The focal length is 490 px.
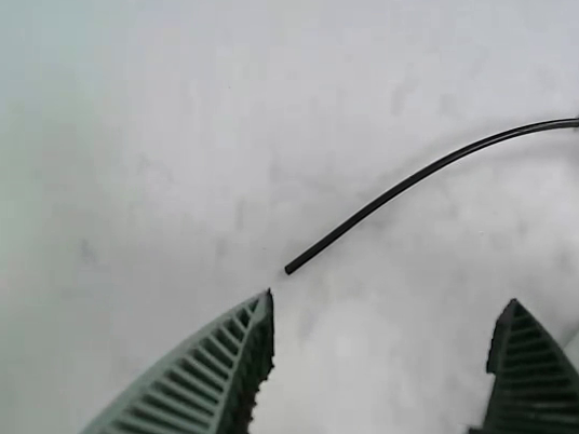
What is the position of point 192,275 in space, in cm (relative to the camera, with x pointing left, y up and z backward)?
(3.5, -2.1, -17.9)

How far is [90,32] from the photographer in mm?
201

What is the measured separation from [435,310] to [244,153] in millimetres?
90

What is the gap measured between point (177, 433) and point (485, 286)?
122 millimetres

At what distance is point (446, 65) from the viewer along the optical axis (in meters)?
0.18

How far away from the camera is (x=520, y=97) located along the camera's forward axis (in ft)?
0.59

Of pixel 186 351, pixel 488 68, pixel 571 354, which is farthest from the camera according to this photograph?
pixel 488 68

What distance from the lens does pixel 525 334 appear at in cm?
10.9

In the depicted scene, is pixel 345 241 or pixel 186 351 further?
pixel 345 241

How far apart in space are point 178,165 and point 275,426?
3.95 inches

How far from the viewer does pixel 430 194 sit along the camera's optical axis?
0.18 meters

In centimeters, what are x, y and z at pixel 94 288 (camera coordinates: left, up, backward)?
(7.2, -2.6, -18.1)

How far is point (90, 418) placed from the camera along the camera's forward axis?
17.2cm

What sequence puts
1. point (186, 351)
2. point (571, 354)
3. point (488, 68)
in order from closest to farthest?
point (186, 351)
point (571, 354)
point (488, 68)

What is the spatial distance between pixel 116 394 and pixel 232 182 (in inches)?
3.36

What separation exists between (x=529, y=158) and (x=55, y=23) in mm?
194

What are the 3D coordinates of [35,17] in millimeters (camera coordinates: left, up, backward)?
(106, 83, -204)

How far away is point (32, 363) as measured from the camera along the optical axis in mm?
177

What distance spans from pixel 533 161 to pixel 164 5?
155mm

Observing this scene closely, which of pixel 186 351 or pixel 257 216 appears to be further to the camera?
pixel 257 216

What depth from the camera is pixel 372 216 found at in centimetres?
17.8

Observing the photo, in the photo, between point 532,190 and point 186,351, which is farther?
point 532,190

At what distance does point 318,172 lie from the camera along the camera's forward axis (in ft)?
0.60
